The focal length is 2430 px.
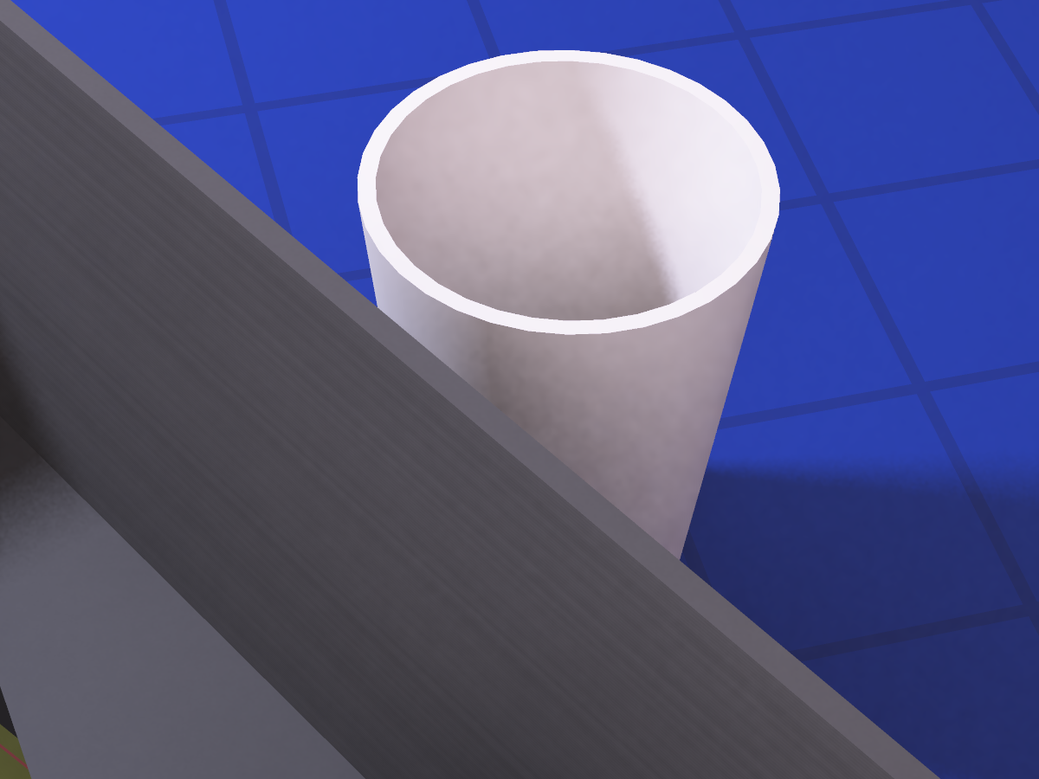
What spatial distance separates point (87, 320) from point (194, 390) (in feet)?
0.109

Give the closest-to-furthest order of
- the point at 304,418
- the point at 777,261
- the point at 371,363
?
the point at 371,363 < the point at 304,418 < the point at 777,261

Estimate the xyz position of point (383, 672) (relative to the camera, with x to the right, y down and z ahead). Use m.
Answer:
(-0.022, 0.047, 0.401)

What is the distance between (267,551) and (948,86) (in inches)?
9.24

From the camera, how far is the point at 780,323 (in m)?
0.516

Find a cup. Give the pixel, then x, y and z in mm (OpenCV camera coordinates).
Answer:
(578, 238), at (11, -28, 448)

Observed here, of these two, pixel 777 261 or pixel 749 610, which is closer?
pixel 749 610

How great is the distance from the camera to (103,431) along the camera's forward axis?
1.468 ft

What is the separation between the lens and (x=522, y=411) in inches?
15.56

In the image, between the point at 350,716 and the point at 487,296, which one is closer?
the point at 350,716

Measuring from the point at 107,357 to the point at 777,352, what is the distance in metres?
0.151

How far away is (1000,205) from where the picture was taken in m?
0.543

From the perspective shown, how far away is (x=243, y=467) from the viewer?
40.4 cm

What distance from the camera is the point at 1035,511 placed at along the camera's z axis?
0.482 m

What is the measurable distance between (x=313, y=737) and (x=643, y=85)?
130mm

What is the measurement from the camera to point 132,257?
39.6 centimetres

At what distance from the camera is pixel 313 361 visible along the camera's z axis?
363 millimetres

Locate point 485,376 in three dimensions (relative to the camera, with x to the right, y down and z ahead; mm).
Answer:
(-5, -2, 391)
